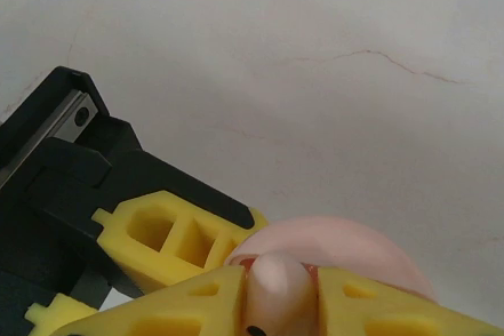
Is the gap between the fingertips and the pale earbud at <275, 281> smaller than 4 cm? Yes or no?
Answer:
Yes
